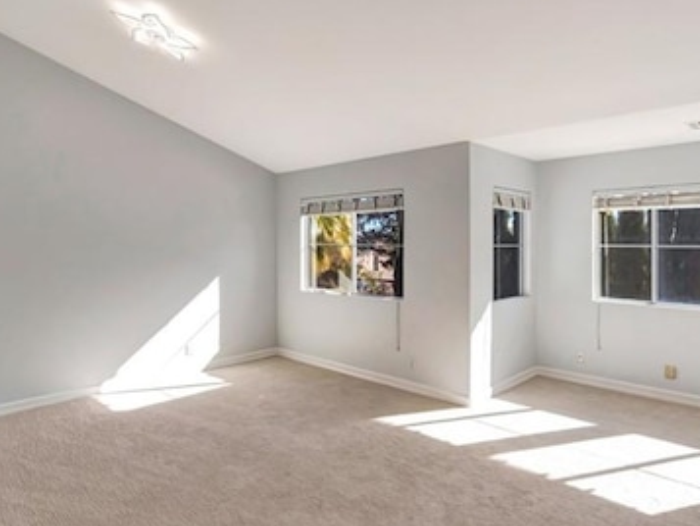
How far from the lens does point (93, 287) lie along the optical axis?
520 cm

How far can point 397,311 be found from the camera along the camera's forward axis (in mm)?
5106

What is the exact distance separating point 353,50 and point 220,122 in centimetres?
247

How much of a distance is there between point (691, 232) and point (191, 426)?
4.91 meters

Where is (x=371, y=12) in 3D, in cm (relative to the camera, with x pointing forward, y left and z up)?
(305, -17, 160)

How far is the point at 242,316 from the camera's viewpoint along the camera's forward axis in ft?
21.0

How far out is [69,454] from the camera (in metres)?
3.70

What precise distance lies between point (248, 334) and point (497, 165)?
12.7 feet

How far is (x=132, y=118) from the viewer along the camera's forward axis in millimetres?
5475

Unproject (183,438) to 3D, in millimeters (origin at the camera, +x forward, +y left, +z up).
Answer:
(3897, 1265, -1388)

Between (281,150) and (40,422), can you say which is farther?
(281,150)

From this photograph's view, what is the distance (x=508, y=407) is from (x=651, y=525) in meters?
1.94

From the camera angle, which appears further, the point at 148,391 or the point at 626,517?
the point at 148,391

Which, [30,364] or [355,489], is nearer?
[355,489]

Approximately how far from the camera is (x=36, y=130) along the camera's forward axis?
4907 millimetres

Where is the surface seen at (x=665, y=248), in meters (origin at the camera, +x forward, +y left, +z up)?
(4.32, -3.20, 0.15)

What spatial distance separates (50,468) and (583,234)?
5.03 metres

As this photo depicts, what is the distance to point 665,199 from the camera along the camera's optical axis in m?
4.25

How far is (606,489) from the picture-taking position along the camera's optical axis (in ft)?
8.73

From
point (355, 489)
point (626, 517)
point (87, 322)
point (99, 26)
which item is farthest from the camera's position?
point (87, 322)

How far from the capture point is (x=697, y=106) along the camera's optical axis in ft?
10.2

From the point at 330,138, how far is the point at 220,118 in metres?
1.24

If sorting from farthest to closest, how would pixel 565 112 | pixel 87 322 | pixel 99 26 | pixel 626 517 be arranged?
pixel 87 322 → pixel 99 26 → pixel 565 112 → pixel 626 517
